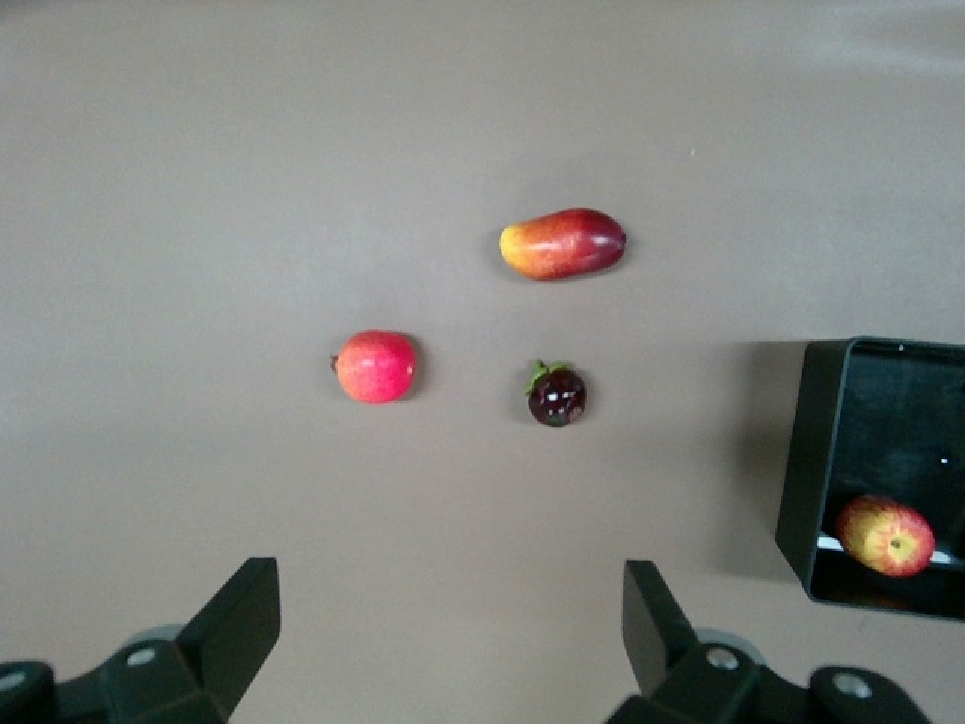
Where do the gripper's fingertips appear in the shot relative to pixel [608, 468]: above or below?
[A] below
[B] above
A
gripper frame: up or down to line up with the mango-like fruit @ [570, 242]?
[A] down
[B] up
B
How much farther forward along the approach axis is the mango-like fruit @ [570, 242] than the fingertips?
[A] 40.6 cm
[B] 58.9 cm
A
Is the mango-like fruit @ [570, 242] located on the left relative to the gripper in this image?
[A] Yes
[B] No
B
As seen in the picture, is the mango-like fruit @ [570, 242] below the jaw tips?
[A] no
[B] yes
A
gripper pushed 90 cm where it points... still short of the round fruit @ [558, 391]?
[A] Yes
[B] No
B
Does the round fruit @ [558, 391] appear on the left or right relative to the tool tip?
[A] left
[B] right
B
